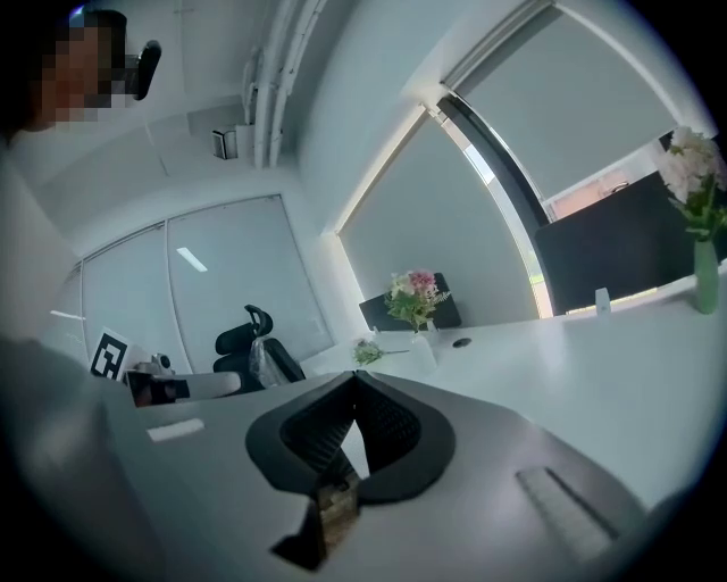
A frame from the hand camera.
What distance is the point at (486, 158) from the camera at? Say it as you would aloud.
twenty-one inches
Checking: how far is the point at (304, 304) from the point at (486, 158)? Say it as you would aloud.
sixty inches
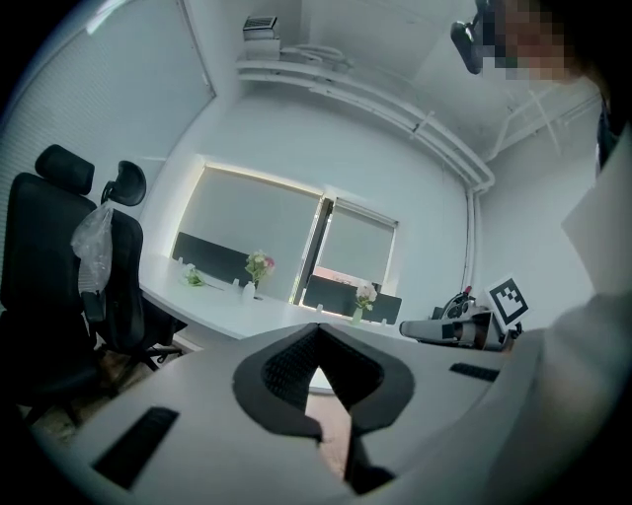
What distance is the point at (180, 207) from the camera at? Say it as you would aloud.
forty-three inches
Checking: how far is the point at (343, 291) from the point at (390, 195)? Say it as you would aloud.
forty inches
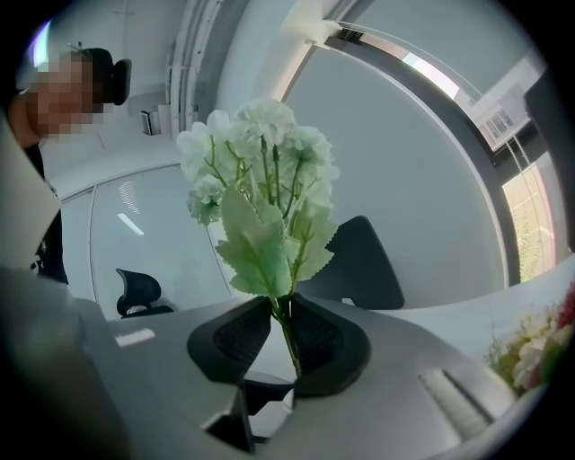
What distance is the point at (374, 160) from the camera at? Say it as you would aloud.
fourteen inches
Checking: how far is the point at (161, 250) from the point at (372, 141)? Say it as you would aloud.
fifty-six inches
